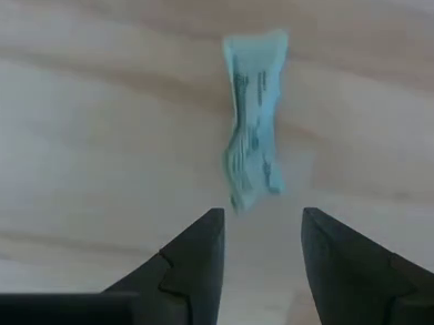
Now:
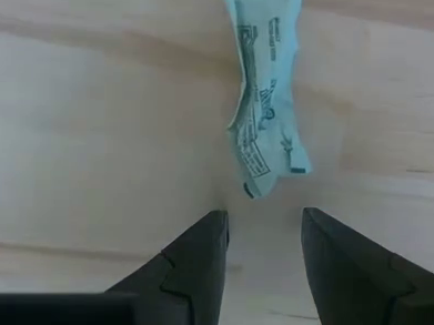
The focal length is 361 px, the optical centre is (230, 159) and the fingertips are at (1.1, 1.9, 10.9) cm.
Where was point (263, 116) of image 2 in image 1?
[249, 145]
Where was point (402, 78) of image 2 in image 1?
[365, 118]
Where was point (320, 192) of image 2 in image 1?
[293, 207]
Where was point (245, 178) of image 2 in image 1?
[233, 193]
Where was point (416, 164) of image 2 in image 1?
[374, 187]
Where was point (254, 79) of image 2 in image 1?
[244, 116]
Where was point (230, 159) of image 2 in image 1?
[221, 178]
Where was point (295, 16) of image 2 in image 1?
[279, 71]
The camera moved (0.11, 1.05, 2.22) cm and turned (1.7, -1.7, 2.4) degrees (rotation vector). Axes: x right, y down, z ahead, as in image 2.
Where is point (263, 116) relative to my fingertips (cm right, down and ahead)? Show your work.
Same point in image 1: (249, 145)
Lens distortion: small
With the camera's turn undone = (249, 145) rotated by (-1.7, 1.7, -2.4) degrees = (259, 155)
Shift in y = 155 − 116 = 39 px
Pixels from centre = 155 − 159 = -4 px
Depth = (focal length × move down − pixels from centre × move ahead) ÷ shift = (361 × 1.05 − (-4) × 2.22) ÷ 39 = (379.05 − (-8.88)) ÷ 39 = 387.93 ÷ 39 = 9.9 cm
Right of the camera = (x − centre x) × depth ÷ focal length = (263 − 230) × 9.9 ÷ 361 = 0.9 cm
Down from the camera = (y − centre y) × depth ÷ focal length = (116 − 159) × 9.9 ÷ 361 = -1.2 cm
From the fingertips = (right, down, depth) − fingertips = (0.9, -1.2, 9.9) − (1.1, 1.9, 10.9) = (-0.2, -3.1, -1.0) cm
Between the fingers? no
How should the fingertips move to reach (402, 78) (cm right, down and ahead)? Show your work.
Same point in image 1: (365, 118)
Lens distortion: small
With the camera's turn undone = (365, 118) rotated by (-1.7, 1.7, -2.4) degrees = (375, 123)
Shift in y = 123 − 78 = 45 px
Pixels from centre = 123 − 159 = -36 px
Depth = (focal length × move down − pixels from centre × move ahead) ÷ shift = (361 × 1.05 − (-36) × 2.22) ÷ 45 = (379.05 − (-79.92)) ÷ 45 = 458.97 ÷ 45 = 10.2 cm
Right of the camera = (x − centre x) × depth ÷ focal length = (402 − 230) × 10.2 ÷ 361 = 4.9 cm
Down from the camera = (y − centre y) × depth ÷ focal length = (78 − 159) × 10.2 ÷ 361 = -2.3 cm
From the fingertips = (right, down, depth) − fingertips = (4.9, -2.3, 10.2) − (1.1, 1.9, 10.9) = (3.8, -4.2, -0.7) cm
Between the fingers? no
